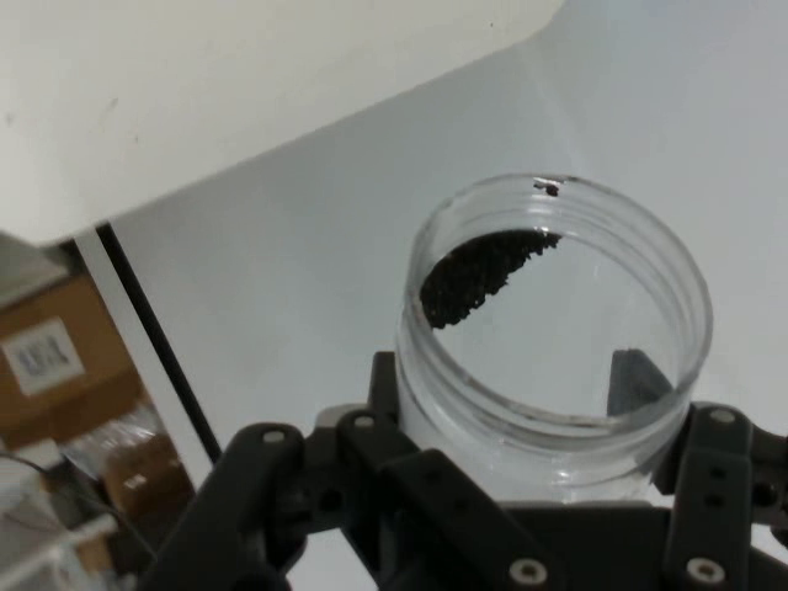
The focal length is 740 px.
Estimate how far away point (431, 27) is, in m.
0.670
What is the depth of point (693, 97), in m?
1.009
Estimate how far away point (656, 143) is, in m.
1.053
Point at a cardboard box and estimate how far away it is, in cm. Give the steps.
Location: (69, 378)
Edges: (20, 304), (82, 432)
Span in the image = √((82 - 20)² + (432 - 304)²) = 142 px
Actual span ≈ 23.1 cm
Distance = focal length × actual span / span in the image = 740 × 23.1 / 142 = 120.4 cm
